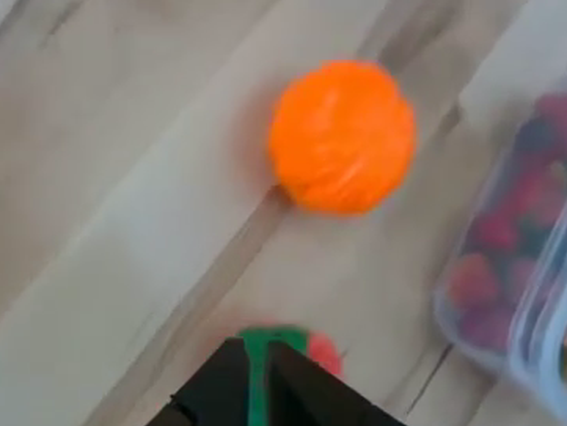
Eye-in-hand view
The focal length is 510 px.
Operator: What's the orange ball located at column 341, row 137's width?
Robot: 0.050 m.
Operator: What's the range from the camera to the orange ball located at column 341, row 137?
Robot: 0.159 m.
